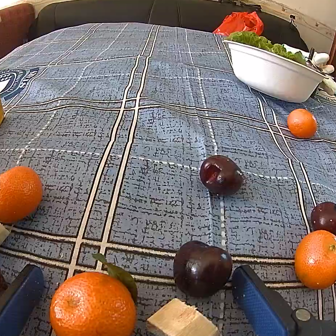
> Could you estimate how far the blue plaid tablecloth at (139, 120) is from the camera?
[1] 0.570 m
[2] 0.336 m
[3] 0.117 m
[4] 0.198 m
4
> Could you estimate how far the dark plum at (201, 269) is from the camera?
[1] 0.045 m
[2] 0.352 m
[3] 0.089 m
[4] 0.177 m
3
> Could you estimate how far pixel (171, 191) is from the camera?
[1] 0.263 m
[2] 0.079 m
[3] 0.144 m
3
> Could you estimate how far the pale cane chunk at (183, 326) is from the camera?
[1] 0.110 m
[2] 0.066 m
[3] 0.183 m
2
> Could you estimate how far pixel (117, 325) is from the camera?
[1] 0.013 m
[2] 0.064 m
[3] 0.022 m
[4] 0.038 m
2
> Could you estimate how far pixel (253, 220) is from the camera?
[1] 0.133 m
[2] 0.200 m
1
